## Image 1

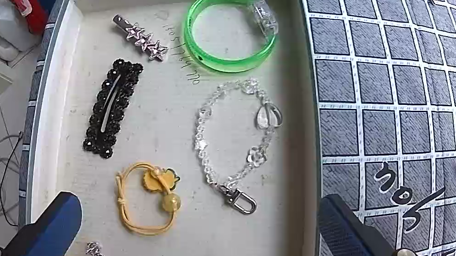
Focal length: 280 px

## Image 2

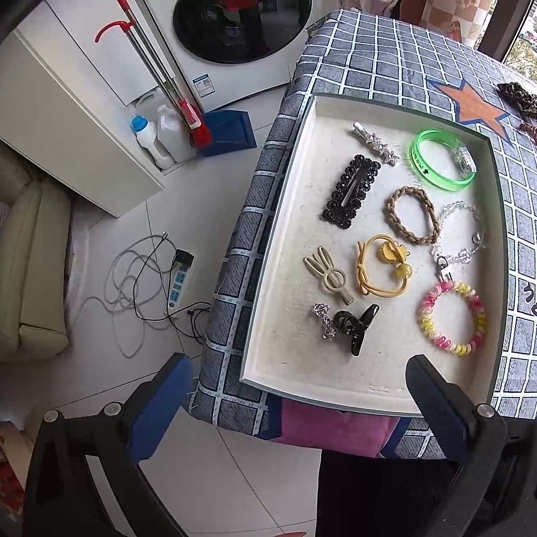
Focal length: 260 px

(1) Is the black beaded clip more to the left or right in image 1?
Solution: Left.
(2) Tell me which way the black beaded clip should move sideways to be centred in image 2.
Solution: Left.
